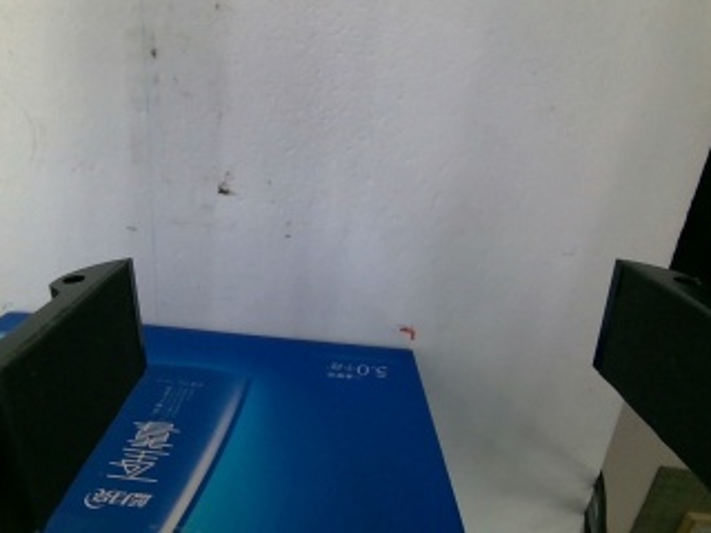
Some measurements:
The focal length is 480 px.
How far is the carton at (301, 443) from me, looking through this camera, in cm?
Answer: 20.5
How far away does point (432, 376) sit from the point where this was shot, in cm?
Answer: 30.7
what is distance of point (45, 292) to the camera
Answer in cm.
Answer: 27.3
Need the farther of point (174, 447) and point (569, 23) from the camera.
Answer: point (569, 23)
